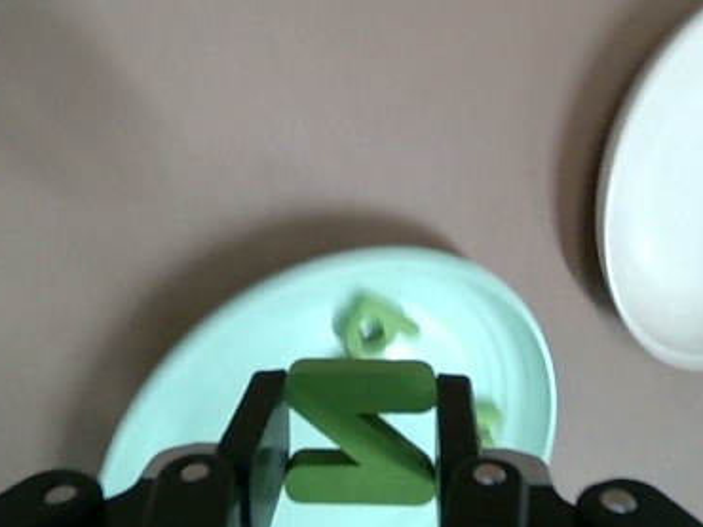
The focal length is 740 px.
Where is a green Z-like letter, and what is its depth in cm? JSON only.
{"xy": [377, 468], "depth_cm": 14.7}
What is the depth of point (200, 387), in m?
0.278
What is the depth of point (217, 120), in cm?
26.3
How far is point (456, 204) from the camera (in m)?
0.318
